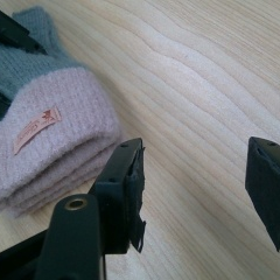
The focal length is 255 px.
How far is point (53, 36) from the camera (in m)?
0.191
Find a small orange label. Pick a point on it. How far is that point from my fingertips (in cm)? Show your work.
Where the fingertips would meet: pixel (194, 154), depth ~ 11.2 cm
Small orange label: pixel (37, 128), depth ~ 13.3 cm
Forward = object depth - fingertip depth = 13.3 - 11.2 = 2.1 cm
Right of the fingertips ~ -8.1 cm
Down from the fingertips ~ -1.2 cm
Total distance = sqrt(forward**2 + right**2 + down**2) = sqrt(2.1**2 + (-8.1)**2 + (-1.2)**2) = 8.5 cm
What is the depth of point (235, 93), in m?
0.165
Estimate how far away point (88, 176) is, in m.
0.154
